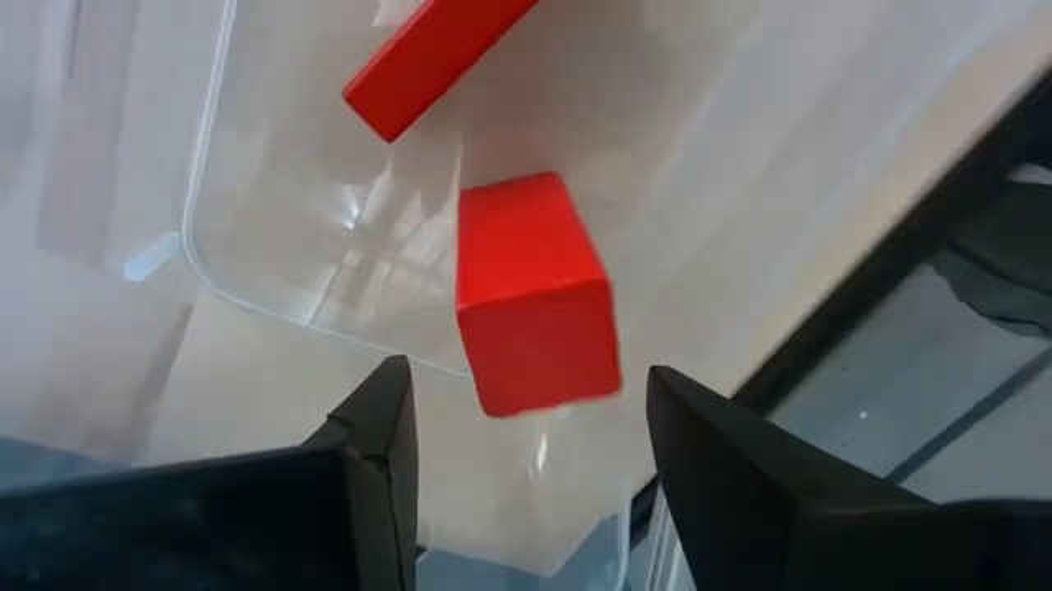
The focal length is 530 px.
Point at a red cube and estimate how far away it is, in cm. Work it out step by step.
Location: (533, 294)
Endpoints: (456, 308), (607, 278)
Apparent size = √((607 - 456)² + (308 - 278)²) = 154 px
Actual size ≈ 2.9 cm
Depth = focal length · actual size / apparent size = 530 · 2.9 / 154 = 10.0 cm
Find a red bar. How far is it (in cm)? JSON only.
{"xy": [431, 66], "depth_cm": 11.2}
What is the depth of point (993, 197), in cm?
17.2
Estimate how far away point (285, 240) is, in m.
0.159
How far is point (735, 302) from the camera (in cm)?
18.6
